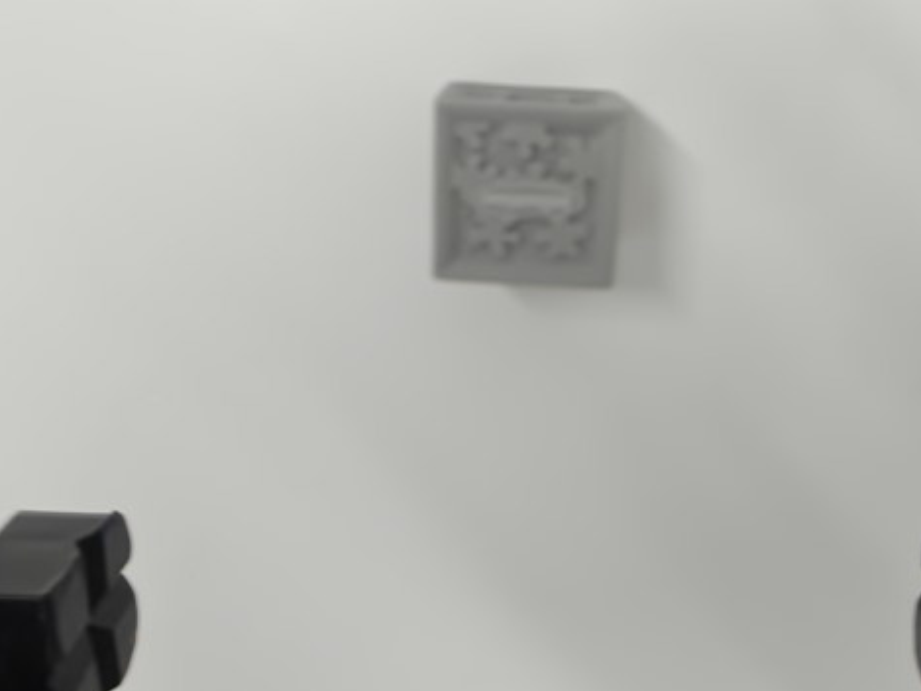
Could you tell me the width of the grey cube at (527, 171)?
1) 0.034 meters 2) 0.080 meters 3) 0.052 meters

3) 0.052 meters

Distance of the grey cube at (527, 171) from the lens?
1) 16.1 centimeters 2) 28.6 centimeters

2) 28.6 centimeters

